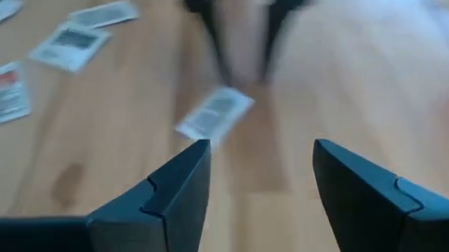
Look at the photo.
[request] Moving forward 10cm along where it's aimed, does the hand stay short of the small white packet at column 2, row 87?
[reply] Yep.
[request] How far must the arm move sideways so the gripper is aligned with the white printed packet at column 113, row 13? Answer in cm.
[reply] Left 14.2cm.
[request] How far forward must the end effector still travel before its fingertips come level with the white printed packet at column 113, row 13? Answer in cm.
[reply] 23.4cm.
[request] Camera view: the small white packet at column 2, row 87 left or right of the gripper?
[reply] Left.
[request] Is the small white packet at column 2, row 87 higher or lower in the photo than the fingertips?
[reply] Higher.
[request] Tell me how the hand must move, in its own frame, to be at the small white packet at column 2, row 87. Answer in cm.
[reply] Left 20.4cm, down 2.2cm, forward 13.7cm.
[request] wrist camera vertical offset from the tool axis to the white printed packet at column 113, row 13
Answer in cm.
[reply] Up 2.9cm.
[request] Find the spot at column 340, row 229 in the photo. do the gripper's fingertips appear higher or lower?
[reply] Higher.
